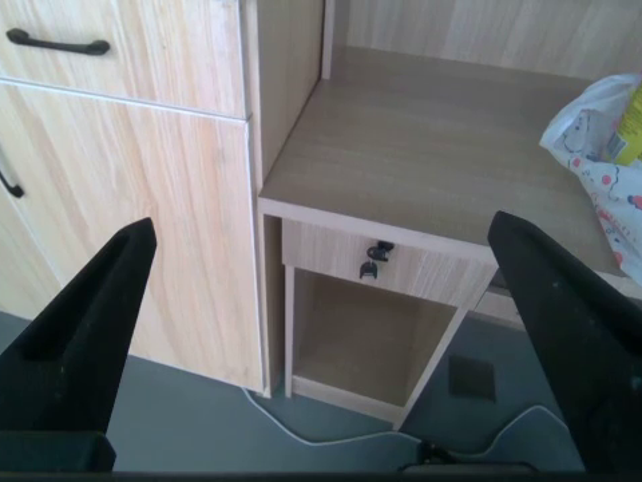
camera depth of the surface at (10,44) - 47 centimeters.
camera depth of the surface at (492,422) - 107 centimeters.
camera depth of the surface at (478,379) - 112 centimeters.
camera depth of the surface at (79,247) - 73 centimeters.
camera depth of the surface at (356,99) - 71 centimeters.
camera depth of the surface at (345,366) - 100 centimeters.
